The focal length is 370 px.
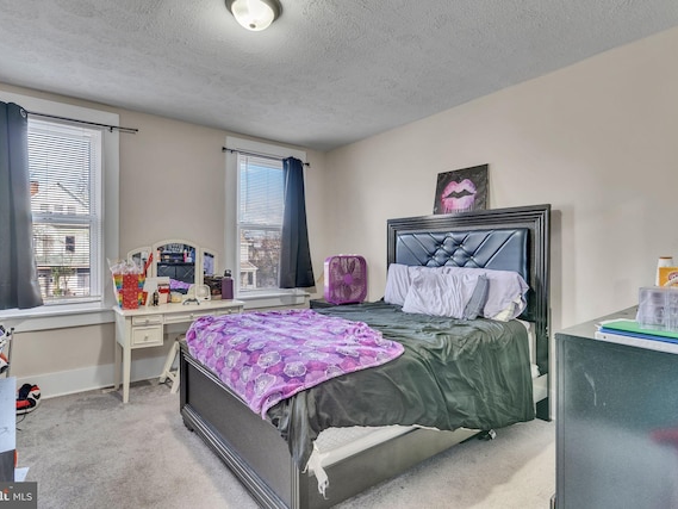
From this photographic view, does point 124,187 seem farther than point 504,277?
Yes

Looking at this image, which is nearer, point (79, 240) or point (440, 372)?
point (440, 372)

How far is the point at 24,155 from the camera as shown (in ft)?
9.57

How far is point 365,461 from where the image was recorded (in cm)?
172

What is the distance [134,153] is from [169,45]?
148 centimetres

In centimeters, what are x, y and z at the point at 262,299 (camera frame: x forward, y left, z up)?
(429, 90, -53)

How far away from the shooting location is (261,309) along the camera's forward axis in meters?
4.29

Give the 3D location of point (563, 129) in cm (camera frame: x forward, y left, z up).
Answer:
(274, -166, 93)

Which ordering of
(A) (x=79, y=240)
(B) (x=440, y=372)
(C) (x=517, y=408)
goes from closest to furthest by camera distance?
(B) (x=440, y=372) → (C) (x=517, y=408) → (A) (x=79, y=240)

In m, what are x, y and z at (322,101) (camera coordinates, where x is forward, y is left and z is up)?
(3.29, 0.15, 1.37)

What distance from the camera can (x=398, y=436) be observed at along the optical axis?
6.10 ft

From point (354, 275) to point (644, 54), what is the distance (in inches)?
119

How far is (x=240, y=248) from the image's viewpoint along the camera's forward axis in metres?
4.18

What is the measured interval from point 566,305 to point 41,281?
14.0 ft

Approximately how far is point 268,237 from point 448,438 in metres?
3.02

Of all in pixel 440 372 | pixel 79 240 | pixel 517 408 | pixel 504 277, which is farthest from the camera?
pixel 79 240

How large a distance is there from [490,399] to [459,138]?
2.31 m

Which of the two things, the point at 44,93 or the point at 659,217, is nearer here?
the point at 659,217

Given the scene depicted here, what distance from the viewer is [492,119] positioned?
3150mm

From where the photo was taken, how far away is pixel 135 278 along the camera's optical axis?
3207mm

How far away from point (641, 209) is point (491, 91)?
1.46 meters

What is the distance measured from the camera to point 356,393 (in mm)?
1591

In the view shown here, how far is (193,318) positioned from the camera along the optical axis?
3326mm
